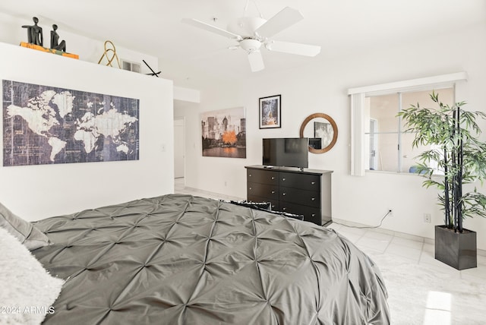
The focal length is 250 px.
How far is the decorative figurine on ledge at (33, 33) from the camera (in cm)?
280.9
